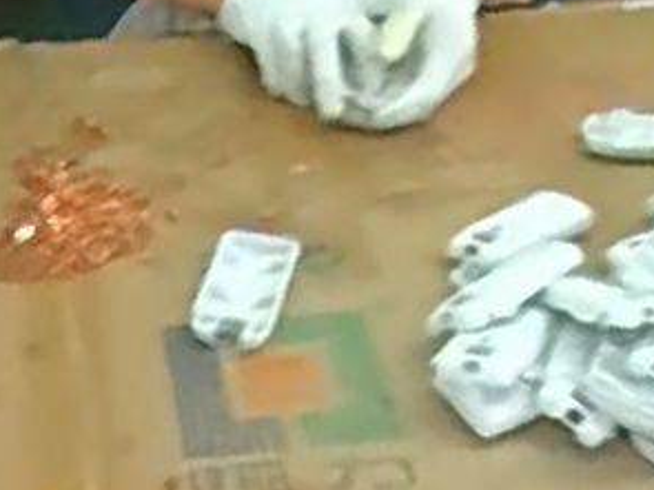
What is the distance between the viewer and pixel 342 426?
699 millimetres

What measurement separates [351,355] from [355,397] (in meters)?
0.03

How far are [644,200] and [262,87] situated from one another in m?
0.27

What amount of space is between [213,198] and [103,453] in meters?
0.22

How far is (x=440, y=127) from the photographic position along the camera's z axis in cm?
93.6

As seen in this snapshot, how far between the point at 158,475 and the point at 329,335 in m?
0.13

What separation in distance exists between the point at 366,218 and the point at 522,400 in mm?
187

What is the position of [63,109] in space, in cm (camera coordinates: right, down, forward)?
(-17.7, -9.1, 92.2)

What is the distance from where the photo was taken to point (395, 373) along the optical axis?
2.395 ft

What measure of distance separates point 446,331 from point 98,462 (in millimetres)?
191

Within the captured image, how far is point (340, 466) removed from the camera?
680 mm

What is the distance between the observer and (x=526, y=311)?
72.6cm

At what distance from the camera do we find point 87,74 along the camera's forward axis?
95.7 centimetres

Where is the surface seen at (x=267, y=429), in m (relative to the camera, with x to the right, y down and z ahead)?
(-0.030, 0.093, 0.694)

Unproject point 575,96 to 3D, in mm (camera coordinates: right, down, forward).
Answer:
(170, -102, 965)

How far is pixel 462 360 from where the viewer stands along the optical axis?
0.69 metres

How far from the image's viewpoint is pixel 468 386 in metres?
0.69

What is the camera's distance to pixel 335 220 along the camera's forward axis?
2.742 feet
